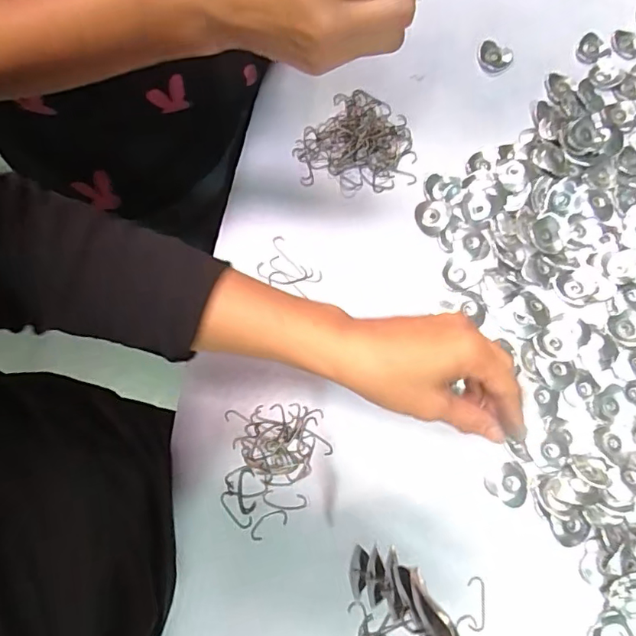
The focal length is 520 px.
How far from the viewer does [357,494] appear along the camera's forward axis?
43.8 centimetres

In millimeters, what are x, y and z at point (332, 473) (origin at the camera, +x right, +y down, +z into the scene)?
(12, 131, 443)

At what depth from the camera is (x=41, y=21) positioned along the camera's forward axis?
294 mm

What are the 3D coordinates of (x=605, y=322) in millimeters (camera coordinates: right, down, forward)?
(268, 4, 488)

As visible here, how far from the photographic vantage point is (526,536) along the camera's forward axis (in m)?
0.44

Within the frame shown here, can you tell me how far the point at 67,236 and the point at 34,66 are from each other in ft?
0.39

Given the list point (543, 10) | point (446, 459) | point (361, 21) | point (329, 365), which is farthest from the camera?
point (543, 10)

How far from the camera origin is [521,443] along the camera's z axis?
17.72 inches

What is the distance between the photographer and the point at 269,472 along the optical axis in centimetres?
44.2

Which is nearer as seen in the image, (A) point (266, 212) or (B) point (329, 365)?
(B) point (329, 365)

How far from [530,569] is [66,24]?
0.51m

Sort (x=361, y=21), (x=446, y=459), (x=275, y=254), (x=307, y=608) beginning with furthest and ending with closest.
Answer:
(x=275, y=254) → (x=446, y=459) → (x=307, y=608) → (x=361, y=21)

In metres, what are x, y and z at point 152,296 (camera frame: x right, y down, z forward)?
(-0.097, -0.013, 0.307)

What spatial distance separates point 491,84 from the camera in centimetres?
57.3

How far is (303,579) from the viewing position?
1.352ft

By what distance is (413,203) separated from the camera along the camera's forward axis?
0.52 meters

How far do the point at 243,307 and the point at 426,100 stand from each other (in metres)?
0.38

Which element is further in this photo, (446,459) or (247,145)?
(247,145)

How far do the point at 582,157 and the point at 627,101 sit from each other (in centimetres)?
10.3

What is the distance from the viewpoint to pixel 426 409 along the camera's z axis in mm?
305

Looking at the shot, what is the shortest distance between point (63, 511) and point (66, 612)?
52mm

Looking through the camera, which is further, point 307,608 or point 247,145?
point 247,145

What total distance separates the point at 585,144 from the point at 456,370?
1.223 ft
